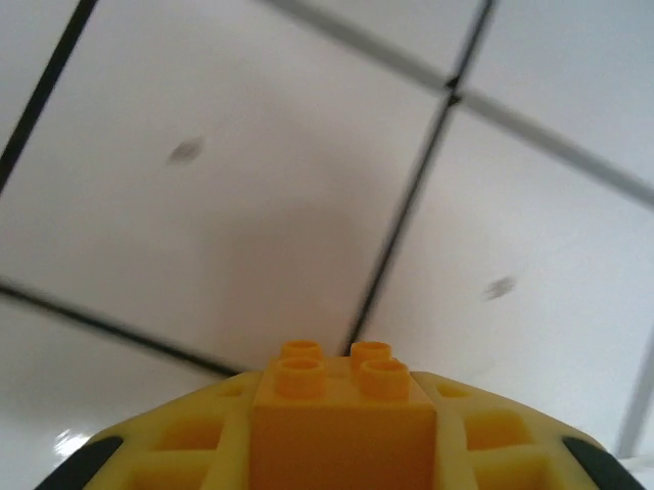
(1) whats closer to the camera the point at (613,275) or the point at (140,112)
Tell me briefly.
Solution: Should be the point at (140,112).
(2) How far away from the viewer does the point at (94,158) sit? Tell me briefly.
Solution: I'd say 10.3 cm.
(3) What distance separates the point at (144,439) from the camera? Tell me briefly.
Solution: It's 6.1 cm away.
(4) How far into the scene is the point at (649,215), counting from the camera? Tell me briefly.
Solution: 13.4 cm.
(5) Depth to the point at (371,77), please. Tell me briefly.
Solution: Around 11.7 cm.
